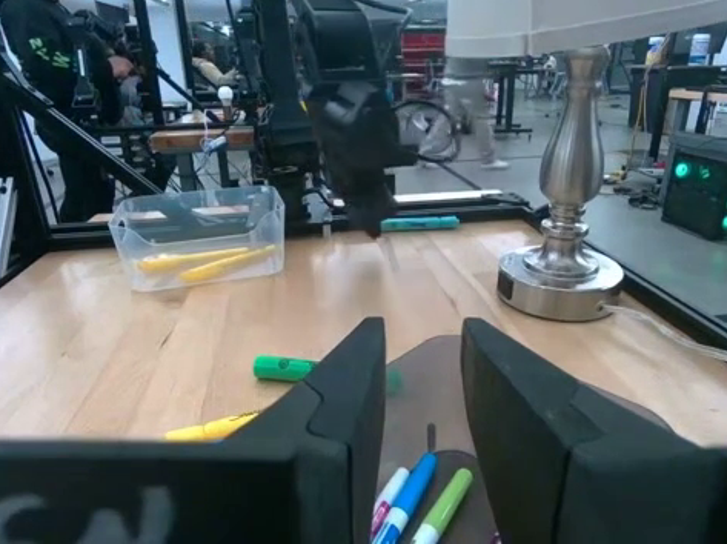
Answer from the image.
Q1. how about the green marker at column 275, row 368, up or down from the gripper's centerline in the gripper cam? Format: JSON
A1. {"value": "down"}

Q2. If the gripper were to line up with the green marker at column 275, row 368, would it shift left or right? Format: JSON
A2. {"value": "left"}

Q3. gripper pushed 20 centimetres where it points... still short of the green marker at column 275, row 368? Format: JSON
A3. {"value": true}

